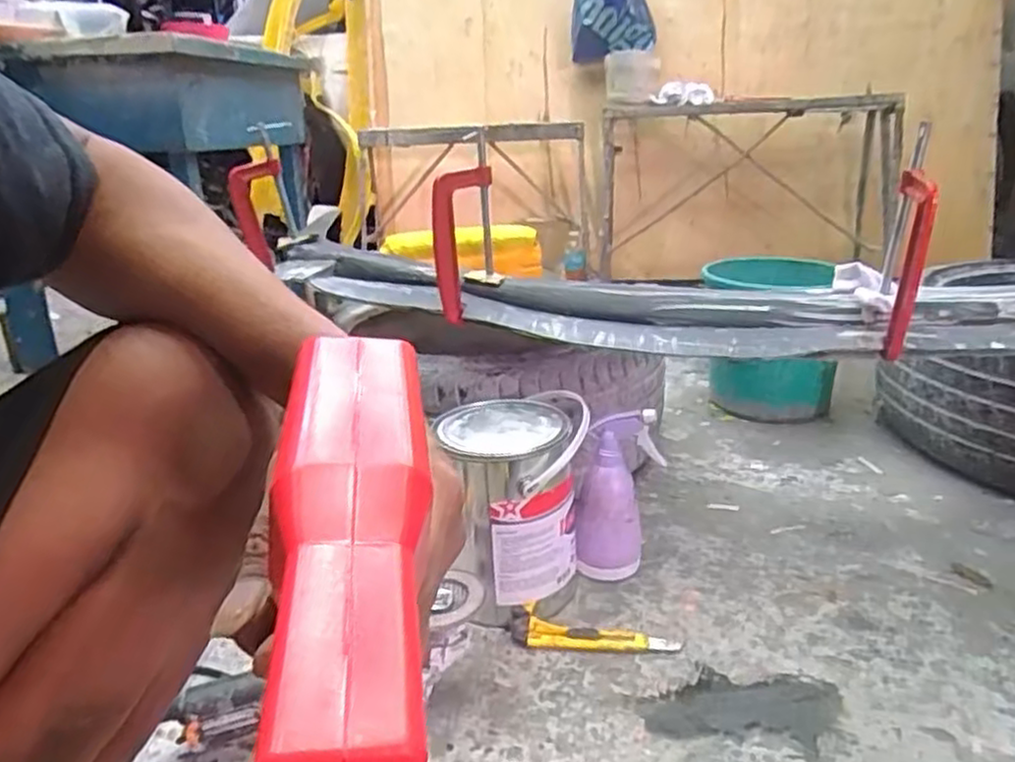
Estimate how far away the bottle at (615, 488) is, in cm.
86.2
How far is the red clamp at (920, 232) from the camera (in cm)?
79.0
